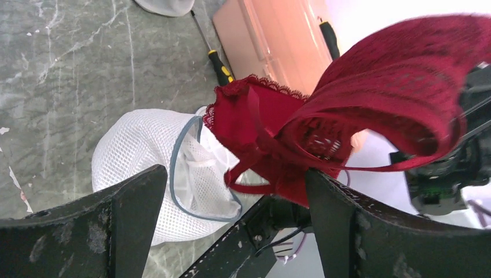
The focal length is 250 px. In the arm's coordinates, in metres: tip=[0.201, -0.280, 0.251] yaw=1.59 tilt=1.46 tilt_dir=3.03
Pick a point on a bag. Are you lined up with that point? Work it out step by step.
Bag: pixel (152, 137)
Going straight down, the gripper lands at: (78, 219)
Error right in the picture ≈ 0.022 m
Error up in the picture ≈ 0.086 m
Picture right, in the arm's axes = (cos(yaw), sin(yaw)) = (cos(1.59), sin(1.59)) = (-0.019, 1.000)
Picture up, in the arm's axes = (-sin(yaw), cos(yaw)) = (-1.000, -0.019)
Move = error right × picture right + error up × picture up = 0.022 × (-0.019, 1.000) + 0.086 × (-1.000, -0.019) = (-0.086, 0.020) m
Target = tip + move = (0.201, -0.280) + (-0.086, 0.020) = (0.115, -0.260) m
Distance to move = √((-0.086)² + 0.020²) = 0.088 m
Lined up (within 0.02 m)? 0.088 ≥ 0.02, so no
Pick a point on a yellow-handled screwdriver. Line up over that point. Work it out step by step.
Yellow-handled screwdriver: pixel (224, 75)
Going straight down, the gripper lands at: (78, 219)
Error right in the picture ≈ 0.170 m
Error up in the picture ≈ 0.319 m
Picture right, in the arm's axes = (cos(yaw), sin(yaw)) = (cos(1.59), sin(1.59)) = (-0.019, 1.000)
Picture up, in the arm's axes = (-sin(yaw), cos(yaw)) = (-1.000, -0.019)
Move = error right × picture right + error up × picture up = 0.170 × (-0.019, 1.000) + 0.319 × (-1.000, -0.019) = (-0.322, 0.164) m
Target = tip + move = (0.201, -0.280) + (-0.322, 0.164) = (-0.121, -0.116) m
Distance to move = √((-0.322)² + 0.164²) = 0.361 m
Lined up already (within 0.02 m)? 0.361 ≥ 0.02, so no
